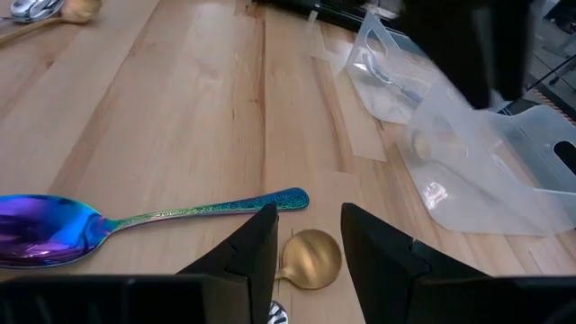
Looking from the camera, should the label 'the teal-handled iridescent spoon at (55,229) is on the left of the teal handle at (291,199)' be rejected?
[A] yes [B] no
[B]
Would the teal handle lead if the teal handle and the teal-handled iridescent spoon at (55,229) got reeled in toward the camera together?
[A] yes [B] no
[B]
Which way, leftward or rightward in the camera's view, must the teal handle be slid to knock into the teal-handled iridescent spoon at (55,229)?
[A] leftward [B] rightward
[A]
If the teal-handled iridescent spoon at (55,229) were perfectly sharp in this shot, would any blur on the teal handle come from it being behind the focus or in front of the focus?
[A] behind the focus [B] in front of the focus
[A]
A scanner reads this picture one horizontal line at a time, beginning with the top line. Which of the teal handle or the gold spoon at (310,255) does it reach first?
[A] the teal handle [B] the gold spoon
[A]
